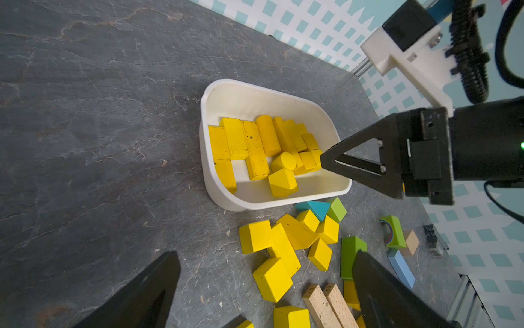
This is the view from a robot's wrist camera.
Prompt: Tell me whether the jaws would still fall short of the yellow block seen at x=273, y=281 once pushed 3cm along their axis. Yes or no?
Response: Yes

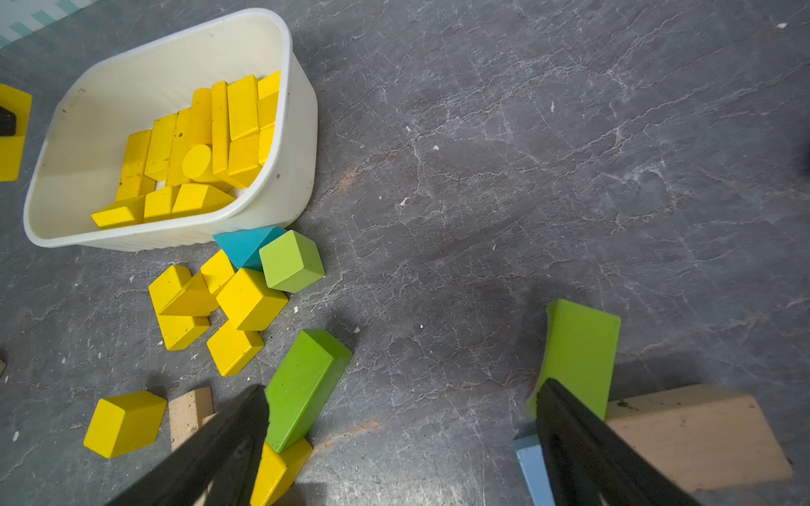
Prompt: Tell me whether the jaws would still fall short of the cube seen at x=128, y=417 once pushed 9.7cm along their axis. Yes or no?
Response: No

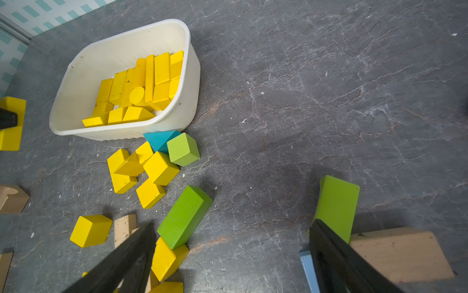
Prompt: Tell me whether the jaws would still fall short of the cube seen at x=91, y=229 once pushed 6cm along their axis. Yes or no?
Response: Yes

